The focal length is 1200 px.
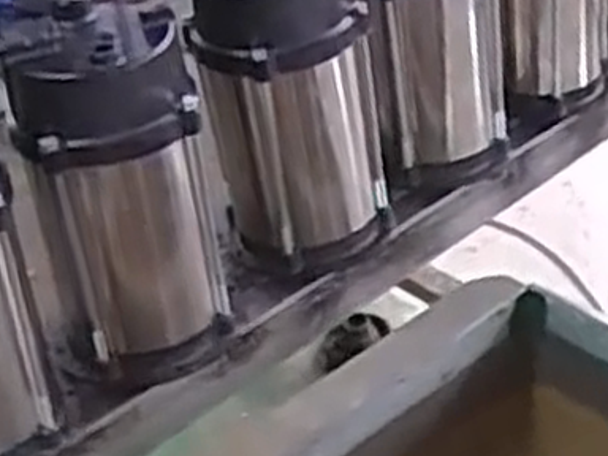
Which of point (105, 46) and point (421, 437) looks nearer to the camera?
point (105, 46)

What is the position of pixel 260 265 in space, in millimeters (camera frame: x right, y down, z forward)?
(-34, 29, 963)

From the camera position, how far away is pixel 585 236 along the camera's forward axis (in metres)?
2.22

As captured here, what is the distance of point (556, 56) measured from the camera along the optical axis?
105.7cm

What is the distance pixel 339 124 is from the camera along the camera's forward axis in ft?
2.92

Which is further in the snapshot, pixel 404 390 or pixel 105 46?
pixel 404 390

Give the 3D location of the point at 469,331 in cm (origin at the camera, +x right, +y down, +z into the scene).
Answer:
(12.4, 7.8, 89.7)

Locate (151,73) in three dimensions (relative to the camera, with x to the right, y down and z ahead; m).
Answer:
(-0.097, -0.099, 0.777)

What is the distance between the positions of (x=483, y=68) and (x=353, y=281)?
0.675 feet

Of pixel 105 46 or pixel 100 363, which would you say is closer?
pixel 105 46

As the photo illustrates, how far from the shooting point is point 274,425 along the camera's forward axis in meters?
0.83

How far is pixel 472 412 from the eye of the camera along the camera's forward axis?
0.94 metres

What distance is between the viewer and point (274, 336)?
949 millimetres

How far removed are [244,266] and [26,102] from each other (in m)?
0.26

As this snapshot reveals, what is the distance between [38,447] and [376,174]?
32.5 cm

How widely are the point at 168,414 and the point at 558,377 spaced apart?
29.6cm

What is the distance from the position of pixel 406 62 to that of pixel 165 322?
286 mm

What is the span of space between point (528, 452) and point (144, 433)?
0.29m

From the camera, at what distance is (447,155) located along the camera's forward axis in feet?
3.32

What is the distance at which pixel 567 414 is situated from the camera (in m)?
0.92

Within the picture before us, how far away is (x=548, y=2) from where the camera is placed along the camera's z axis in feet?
3.41
